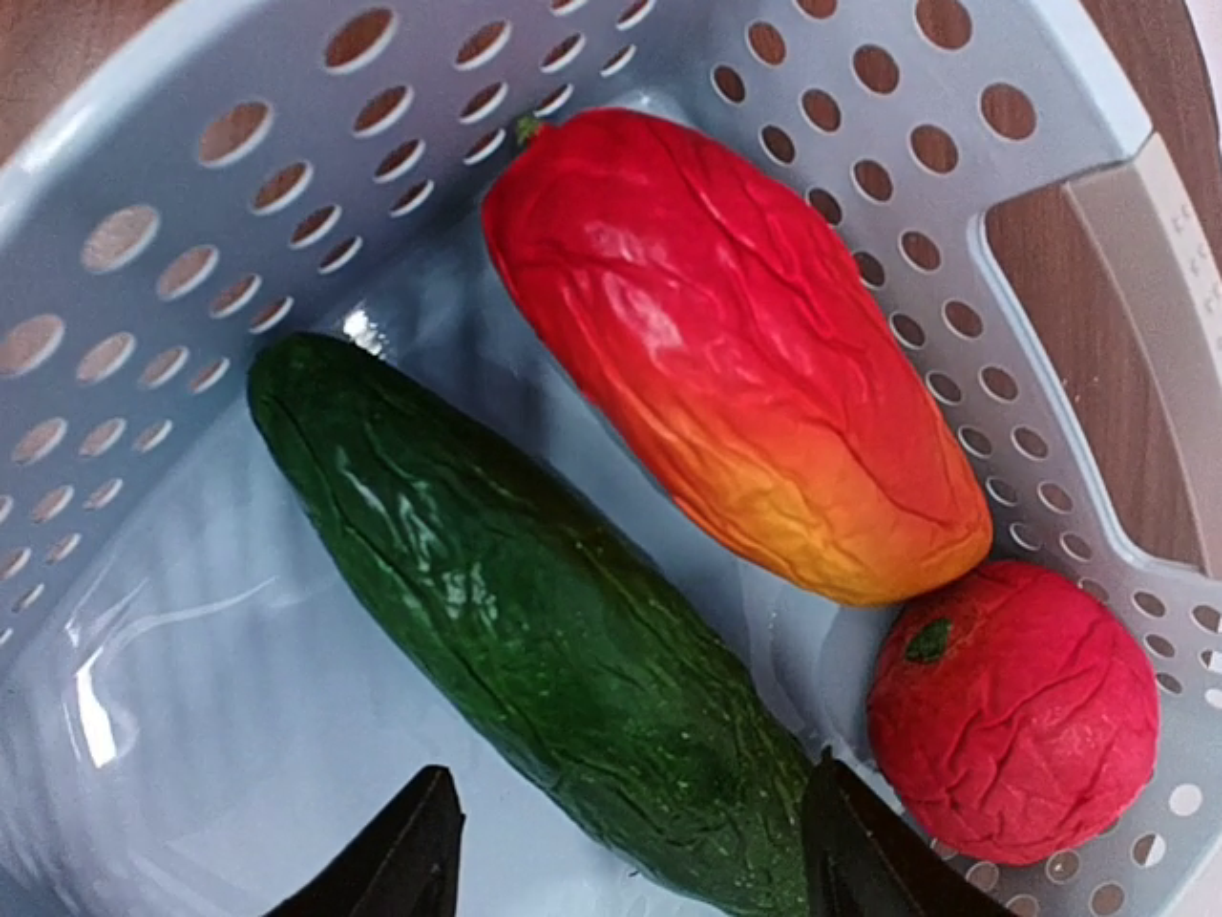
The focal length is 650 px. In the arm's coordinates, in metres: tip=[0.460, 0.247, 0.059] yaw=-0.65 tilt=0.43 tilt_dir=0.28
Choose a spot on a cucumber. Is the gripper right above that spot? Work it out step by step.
Cucumber: pixel (520, 600)
Going straight down, the gripper lands at: (627, 794)
Gap right in the image: about -0.015 m
Gap up in the image: about 0.034 m
Image right, in the arm's axes = (cos(yaw), sin(yaw)) = (cos(-0.65), sin(-0.65)) = (0.796, -0.605)
Image up, in the arm's axes = (-sin(yaw), cos(yaw)) = (0.605, 0.796)
Move = gap right * image right + gap up * image up = -0.015 * (0.796, -0.605) + 0.034 * (0.605, 0.796) = (0.009, 0.036) m
Target = tip + move = (0.460, 0.247) + (0.009, 0.036) = (0.469, 0.283) m
Distance to move = sqrt(0.009^2 + 0.036^2) = 0.037 m
Lined up (within 0.02 m)? 0.037 >= 0.02, so no
